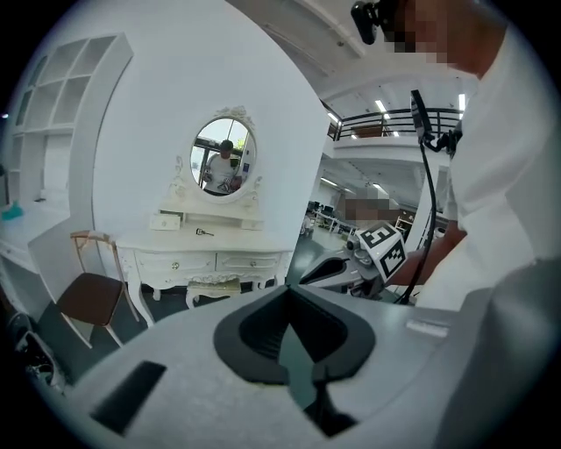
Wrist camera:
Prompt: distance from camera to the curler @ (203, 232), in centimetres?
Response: ~75.2 centimetres

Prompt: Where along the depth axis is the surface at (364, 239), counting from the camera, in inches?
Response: ~8.7 inches

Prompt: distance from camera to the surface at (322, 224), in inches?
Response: ~242.9 inches

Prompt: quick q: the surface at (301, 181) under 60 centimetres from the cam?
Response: no

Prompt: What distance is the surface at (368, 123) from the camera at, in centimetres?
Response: ~312.5 centimetres

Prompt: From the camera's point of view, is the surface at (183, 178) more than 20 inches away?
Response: yes

